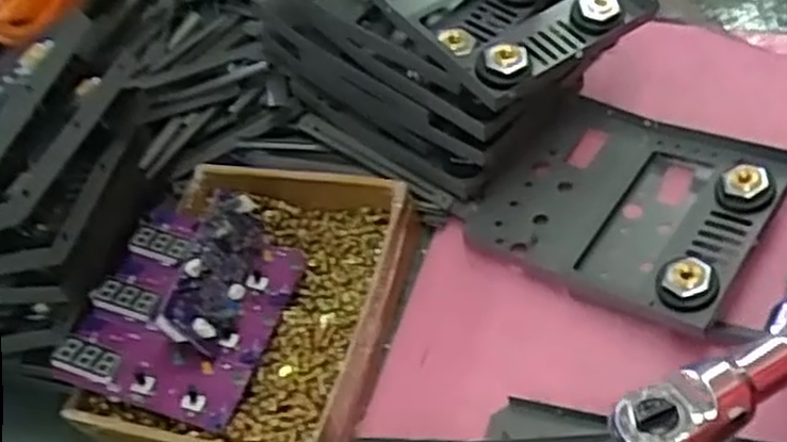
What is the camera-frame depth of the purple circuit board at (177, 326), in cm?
57.4
